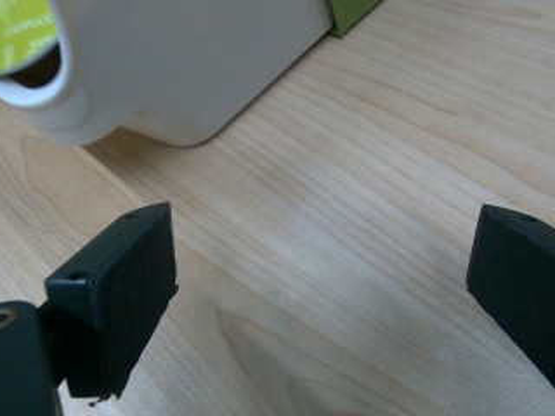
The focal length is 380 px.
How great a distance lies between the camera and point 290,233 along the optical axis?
13.7 centimetres

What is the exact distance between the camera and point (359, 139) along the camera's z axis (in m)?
0.16

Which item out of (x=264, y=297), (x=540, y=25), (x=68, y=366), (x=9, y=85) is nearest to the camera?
(x=68, y=366)

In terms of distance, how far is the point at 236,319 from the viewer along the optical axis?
0.399 feet

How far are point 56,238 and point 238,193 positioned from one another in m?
0.07

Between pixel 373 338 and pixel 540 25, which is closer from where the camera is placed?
pixel 373 338

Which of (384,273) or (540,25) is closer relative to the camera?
(384,273)

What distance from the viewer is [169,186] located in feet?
0.50

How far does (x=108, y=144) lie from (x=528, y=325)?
0.16 metres

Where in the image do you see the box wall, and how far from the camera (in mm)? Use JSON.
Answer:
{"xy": [195, 59], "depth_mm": 132}

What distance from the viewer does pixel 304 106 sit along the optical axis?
0.17m

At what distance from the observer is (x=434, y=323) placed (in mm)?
117

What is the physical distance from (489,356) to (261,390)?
0.225ft

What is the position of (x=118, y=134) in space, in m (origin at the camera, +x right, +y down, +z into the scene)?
(-0.071, -0.033, 0.171)

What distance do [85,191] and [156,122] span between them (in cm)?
4.7

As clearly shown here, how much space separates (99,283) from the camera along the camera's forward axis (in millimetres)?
62

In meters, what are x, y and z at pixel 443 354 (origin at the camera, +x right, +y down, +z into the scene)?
(0.050, 0.044, 0.111)

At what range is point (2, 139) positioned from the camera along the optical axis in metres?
0.17
